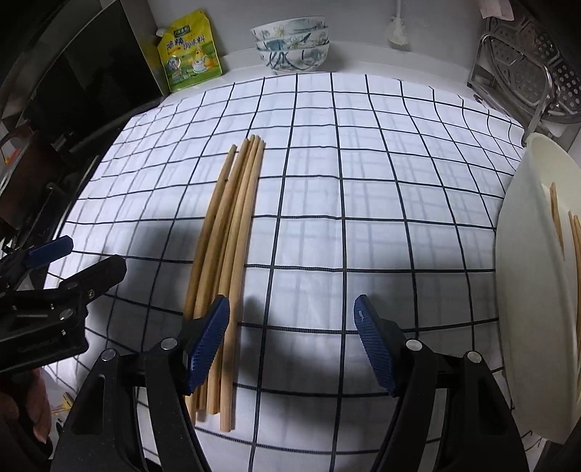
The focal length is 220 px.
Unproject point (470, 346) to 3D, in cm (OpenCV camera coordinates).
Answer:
(12.0, 6.7, 10.3)

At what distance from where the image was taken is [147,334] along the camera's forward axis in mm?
132

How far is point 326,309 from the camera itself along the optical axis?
130 mm

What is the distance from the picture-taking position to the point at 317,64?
0.259m

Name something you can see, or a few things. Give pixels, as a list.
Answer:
- pale plate (526, 276)
- bowls (291, 44)

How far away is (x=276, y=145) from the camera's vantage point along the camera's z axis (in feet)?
0.656

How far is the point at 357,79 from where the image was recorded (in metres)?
0.224

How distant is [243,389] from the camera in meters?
0.112

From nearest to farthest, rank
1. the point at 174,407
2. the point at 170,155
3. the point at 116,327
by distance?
the point at 174,407 < the point at 116,327 < the point at 170,155

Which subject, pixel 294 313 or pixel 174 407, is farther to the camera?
pixel 294 313

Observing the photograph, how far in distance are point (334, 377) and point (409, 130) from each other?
244mm

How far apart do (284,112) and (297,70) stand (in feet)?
0.386

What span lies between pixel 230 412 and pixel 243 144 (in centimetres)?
22.2

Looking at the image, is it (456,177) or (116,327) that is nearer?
(116,327)

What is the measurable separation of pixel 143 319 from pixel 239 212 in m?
0.114

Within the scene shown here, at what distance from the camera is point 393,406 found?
97 millimetres

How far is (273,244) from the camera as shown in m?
0.153

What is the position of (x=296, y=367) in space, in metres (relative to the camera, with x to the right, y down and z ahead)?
(0.003, 0.070, 0.116)
